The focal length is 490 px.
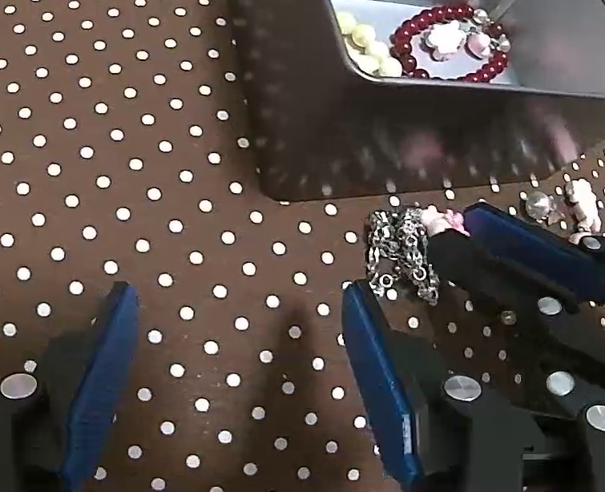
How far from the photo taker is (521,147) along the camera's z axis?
16.2 centimetres

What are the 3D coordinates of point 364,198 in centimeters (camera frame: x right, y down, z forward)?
(2.2, -1.7, 17.5)

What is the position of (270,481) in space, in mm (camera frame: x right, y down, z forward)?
(-8, 71, 136)

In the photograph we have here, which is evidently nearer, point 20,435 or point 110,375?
point 20,435

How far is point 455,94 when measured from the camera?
0.375 ft

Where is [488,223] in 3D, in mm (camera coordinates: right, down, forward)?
(67, -6, 170)

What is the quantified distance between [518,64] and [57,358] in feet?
0.772

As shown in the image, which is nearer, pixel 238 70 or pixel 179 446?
pixel 179 446

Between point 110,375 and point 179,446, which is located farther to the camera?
point 179,446

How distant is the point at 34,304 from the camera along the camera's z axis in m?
0.127

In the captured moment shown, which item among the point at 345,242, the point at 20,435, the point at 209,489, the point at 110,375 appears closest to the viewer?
the point at 20,435

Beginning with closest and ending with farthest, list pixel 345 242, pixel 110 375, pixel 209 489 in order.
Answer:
pixel 110 375, pixel 209 489, pixel 345 242

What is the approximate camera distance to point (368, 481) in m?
0.146

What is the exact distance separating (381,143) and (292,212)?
43 millimetres

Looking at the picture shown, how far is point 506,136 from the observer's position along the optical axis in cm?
14.8

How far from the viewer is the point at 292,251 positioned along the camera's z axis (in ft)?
0.524

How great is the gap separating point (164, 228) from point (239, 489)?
8.2cm

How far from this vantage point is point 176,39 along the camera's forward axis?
0.555ft

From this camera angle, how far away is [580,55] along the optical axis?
0.604ft

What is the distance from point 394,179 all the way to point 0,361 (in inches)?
5.33

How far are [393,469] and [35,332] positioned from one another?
102 mm

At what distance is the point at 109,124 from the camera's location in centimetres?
15.1

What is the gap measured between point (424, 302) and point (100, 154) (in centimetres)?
12.0
